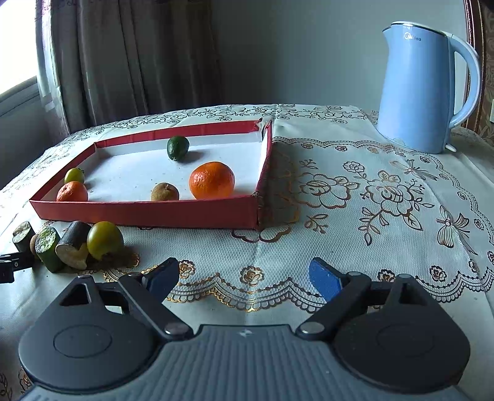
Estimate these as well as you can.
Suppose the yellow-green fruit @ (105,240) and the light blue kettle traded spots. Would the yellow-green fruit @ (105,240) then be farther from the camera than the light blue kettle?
yes
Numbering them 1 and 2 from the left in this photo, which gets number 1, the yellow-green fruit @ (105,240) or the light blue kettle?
the yellow-green fruit
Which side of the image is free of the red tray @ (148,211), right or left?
right
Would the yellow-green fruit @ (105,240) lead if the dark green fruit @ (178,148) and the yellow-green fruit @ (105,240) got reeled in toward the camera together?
yes
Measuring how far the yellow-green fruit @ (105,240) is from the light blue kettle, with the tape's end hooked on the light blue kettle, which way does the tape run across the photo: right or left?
left
